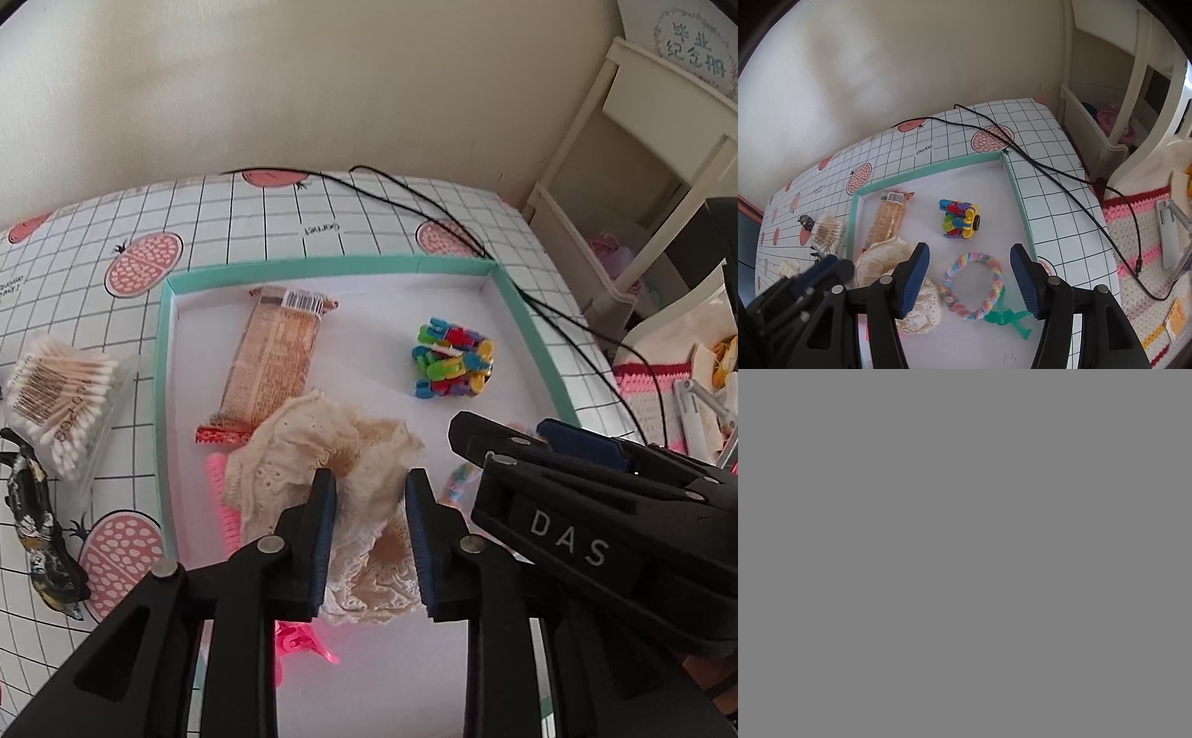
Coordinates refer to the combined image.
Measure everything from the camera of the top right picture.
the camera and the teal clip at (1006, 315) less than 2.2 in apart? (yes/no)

no

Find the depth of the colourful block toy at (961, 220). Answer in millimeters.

169 mm

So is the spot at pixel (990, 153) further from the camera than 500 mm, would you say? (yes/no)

no

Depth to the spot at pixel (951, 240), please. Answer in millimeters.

197 mm

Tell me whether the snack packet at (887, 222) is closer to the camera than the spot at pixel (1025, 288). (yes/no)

no

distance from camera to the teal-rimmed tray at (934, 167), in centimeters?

22.0 cm

